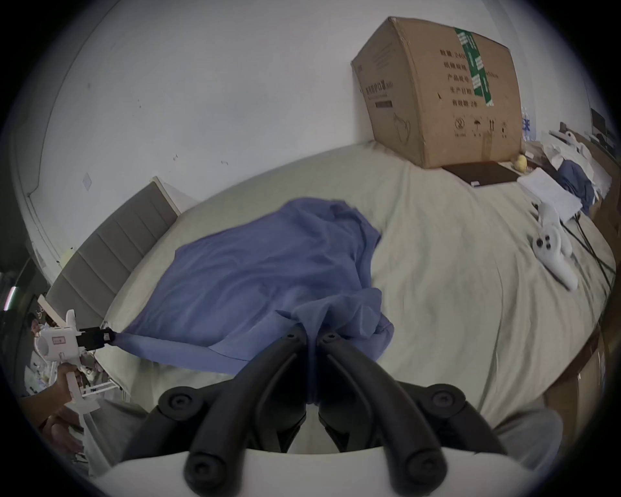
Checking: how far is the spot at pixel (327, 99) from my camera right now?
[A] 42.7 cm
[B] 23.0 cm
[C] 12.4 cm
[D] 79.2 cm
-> [D]
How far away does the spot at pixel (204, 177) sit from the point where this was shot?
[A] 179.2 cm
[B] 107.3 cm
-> [B]
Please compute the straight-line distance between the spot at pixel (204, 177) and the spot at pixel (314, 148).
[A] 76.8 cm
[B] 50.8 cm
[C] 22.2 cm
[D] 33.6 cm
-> [A]
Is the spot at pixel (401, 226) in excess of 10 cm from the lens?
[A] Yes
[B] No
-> [A]
